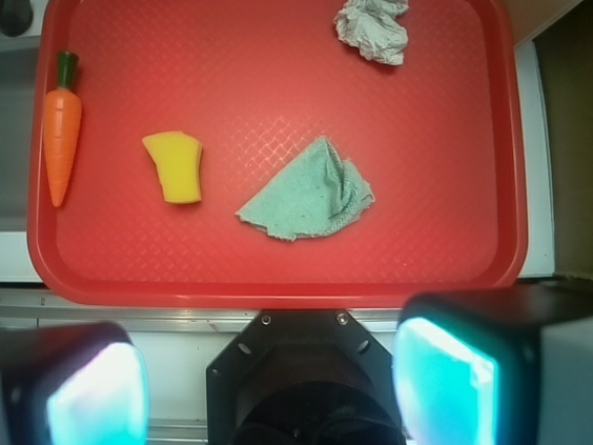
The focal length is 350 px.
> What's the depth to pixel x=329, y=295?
278 millimeters
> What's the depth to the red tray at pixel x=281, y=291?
277 millimeters
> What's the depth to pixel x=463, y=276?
303 millimeters
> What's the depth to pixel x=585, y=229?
301 millimeters
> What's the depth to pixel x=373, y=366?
266 millimeters
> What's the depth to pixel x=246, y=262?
283 millimeters
